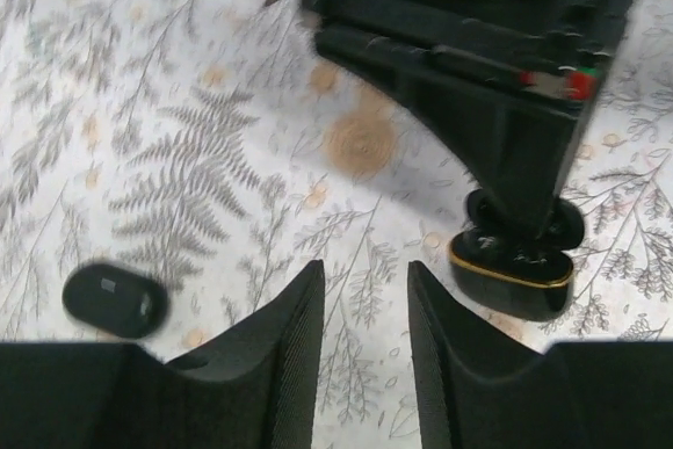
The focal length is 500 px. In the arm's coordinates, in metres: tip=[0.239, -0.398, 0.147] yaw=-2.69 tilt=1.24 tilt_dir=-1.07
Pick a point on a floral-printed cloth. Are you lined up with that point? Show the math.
Floral-printed cloth: pixel (172, 153)
Where the gripper would land if lowered straight down: (413, 324)
Offset right in the image ≈ -0.158 m
Offset up in the image ≈ 0.116 m
Image right, in the arm's axes = (cos(yaw), sin(yaw)) = (cos(-2.69), sin(-2.69)) = (-0.900, -0.436)
Image up, in the arm's axes = (-sin(yaw), cos(yaw)) = (0.436, -0.900)
Move = offset right × image right + offset up × image up = -0.158 × (-0.900, -0.436) + 0.116 × (0.436, -0.900) = (0.193, -0.036) m
Target = tip + move = (0.239, -0.398) + (0.193, -0.036) = (0.432, -0.434) m
Distance to move = √(0.193² + (-0.036)²) = 0.196 m
Lined up (within 0.02 m)? 0.196 ≥ 0.02, so no
